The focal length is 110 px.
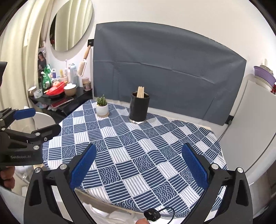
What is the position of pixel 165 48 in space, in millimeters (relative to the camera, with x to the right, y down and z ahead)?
(177, -419, 556)

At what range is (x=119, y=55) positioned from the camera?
64.2cm

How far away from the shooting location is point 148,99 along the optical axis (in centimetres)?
56.8

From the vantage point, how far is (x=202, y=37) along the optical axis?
0.445 meters

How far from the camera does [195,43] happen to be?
48.4 cm

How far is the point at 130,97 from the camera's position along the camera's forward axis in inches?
31.19

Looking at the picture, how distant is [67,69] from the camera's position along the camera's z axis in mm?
726

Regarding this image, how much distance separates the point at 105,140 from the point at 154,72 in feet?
1.685

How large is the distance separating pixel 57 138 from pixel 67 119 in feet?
0.554

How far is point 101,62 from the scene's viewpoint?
69.6 centimetres

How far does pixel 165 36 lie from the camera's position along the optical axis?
515 mm

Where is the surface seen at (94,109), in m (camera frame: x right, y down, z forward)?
(-0.303, -0.039, 0.697)

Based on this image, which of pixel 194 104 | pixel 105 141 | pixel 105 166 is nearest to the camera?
pixel 105 166

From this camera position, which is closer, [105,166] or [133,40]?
[105,166]

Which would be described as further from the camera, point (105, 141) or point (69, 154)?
point (105, 141)

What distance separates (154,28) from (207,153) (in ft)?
2.663

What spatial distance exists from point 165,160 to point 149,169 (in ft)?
0.315
